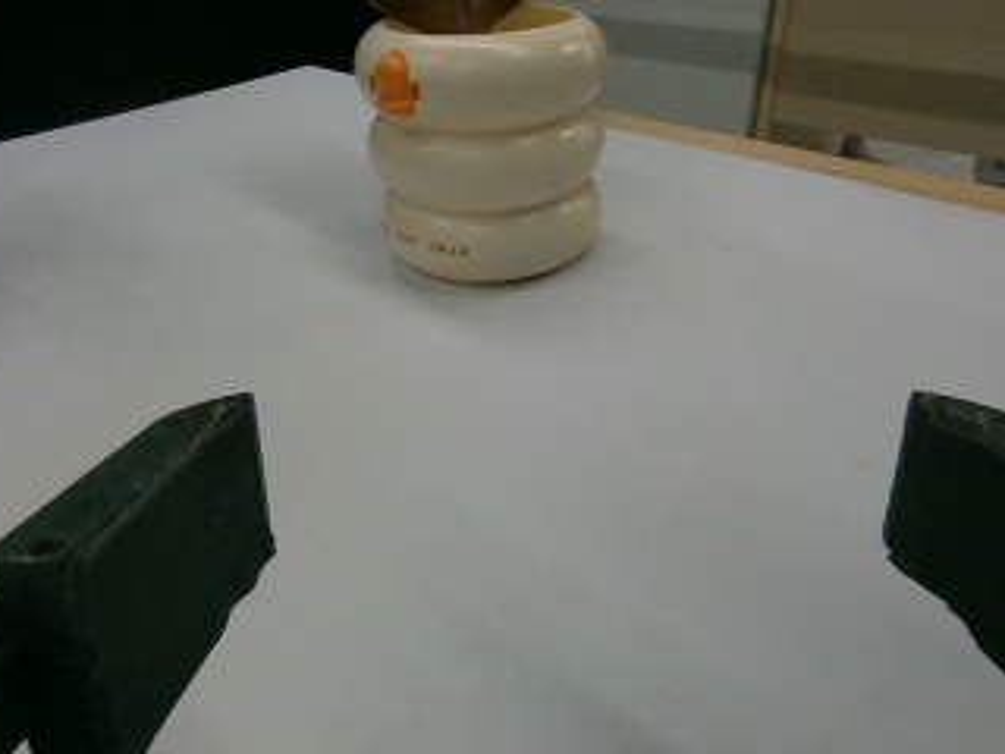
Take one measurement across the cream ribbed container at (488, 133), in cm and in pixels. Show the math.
Physical size ≈ 9.6 cm
Opposite edges: (371, 158), (602, 133)
Size in the image = √((602 − 371)² + (158 − 133)²) = 232 px
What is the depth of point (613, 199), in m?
0.37
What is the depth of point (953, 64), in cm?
117.9
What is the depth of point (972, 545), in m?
0.08
